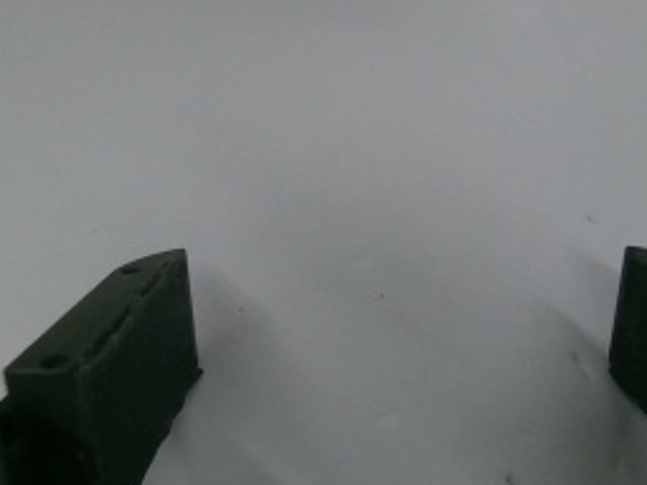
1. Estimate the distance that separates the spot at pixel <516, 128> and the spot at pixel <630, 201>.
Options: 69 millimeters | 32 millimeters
32 millimeters
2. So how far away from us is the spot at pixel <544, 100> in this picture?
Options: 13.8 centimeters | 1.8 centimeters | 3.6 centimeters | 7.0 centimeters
13.8 centimeters
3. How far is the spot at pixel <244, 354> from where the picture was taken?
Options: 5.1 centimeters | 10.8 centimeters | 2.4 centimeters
10.8 centimeters
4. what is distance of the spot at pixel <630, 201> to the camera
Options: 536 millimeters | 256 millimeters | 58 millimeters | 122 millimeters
122 millimeters
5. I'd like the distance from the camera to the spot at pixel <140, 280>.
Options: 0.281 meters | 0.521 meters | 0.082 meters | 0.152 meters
0.082 meters
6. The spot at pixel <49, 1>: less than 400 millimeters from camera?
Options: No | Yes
Yes
